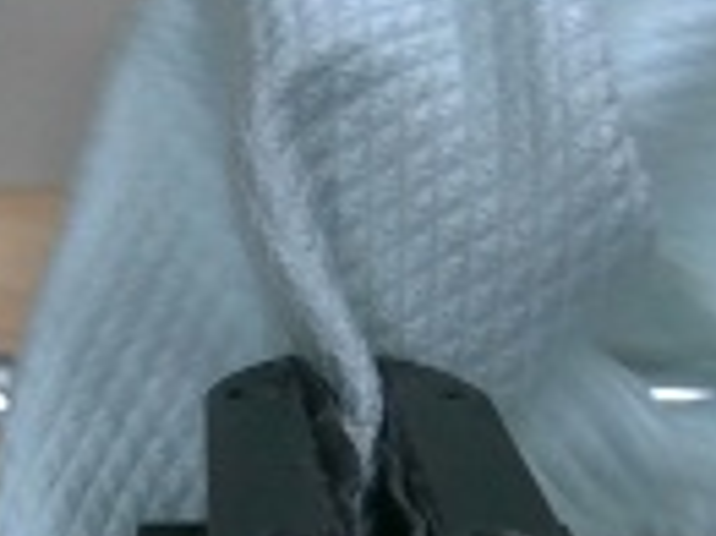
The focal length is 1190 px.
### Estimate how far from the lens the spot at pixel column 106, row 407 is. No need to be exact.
0.10 m.

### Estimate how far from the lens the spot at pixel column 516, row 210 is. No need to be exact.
0.10 m.

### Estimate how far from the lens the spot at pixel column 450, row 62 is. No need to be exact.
0.11 m.

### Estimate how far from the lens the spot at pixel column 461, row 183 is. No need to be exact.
0.10 m.

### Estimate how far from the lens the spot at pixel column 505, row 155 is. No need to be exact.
0.10 m.

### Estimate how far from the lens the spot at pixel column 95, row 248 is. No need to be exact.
0.11 m.

